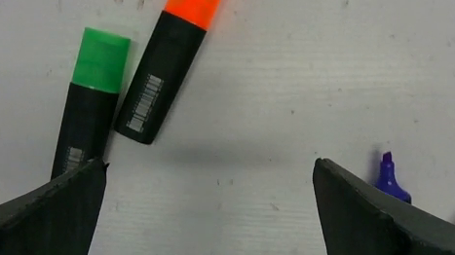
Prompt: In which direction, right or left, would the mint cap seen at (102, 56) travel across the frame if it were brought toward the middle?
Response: Right

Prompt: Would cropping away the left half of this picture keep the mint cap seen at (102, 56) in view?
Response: No

